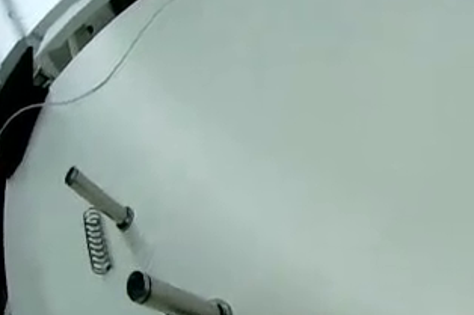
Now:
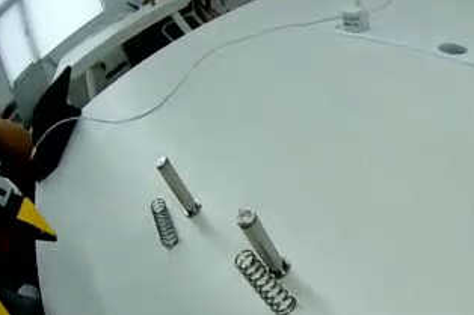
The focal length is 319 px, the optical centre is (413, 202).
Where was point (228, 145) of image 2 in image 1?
[169, 121]
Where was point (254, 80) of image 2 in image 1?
[212, 30]
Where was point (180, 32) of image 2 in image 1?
out of view
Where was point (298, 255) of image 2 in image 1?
[241, 294]
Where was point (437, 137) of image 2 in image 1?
[442, 100]
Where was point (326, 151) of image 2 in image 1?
[284, 124]
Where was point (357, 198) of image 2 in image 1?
[321, 201]
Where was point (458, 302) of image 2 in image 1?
out of view
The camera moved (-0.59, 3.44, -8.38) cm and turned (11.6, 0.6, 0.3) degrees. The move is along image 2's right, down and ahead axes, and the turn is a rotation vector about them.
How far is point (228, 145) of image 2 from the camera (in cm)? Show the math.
Same point in image 1: (169, 121)
Lens distortion: too large to triangulate
Depth ≈ 28.0 cm
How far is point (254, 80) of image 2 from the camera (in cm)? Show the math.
Same point in image 1: (212, 30)
Lens distortion: too large to triangulate
Depth ≈ 36.5 cm
